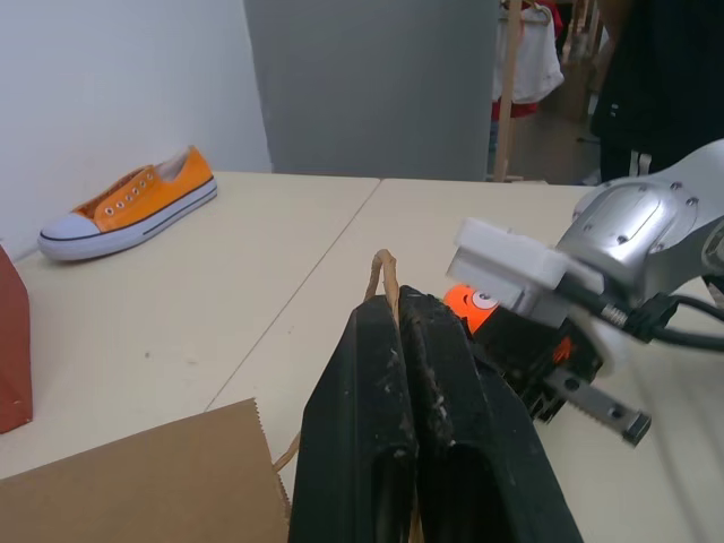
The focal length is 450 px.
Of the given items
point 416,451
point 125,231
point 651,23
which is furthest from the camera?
point 651,23

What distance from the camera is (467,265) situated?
0.199 meters

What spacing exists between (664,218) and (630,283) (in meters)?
0.038

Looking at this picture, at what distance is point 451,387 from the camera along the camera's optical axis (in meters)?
0.062

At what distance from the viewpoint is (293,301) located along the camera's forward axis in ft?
1.553

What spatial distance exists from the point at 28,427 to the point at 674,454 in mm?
480

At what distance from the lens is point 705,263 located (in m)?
0.218

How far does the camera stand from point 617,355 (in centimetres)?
23.1

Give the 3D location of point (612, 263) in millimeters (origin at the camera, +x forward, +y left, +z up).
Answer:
(209, -116, 5)

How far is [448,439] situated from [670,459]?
0.305 meters

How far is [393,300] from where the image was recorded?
0.290 ft

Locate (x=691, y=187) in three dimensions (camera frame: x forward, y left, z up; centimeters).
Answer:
(22.3, -16.4, 4.4)

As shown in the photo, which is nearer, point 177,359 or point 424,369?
point 424,369

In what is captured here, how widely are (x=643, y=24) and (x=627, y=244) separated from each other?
950 mm

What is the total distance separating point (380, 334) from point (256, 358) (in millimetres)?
355

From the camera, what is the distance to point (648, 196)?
22.4cm

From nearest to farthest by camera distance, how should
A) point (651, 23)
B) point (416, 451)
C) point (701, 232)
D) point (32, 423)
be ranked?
point (416, 451), point (701, 232), point (32, 423), point (651, 23)

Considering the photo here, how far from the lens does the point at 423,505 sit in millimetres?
61

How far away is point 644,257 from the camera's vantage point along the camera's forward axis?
21.1 cm

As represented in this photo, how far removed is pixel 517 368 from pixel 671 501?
0.149 metres

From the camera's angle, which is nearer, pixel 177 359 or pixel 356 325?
pixel 356 325

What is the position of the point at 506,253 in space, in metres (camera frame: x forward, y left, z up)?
(0.190, -0.060, 0.009)

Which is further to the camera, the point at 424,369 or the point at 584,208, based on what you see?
the point at 584,208
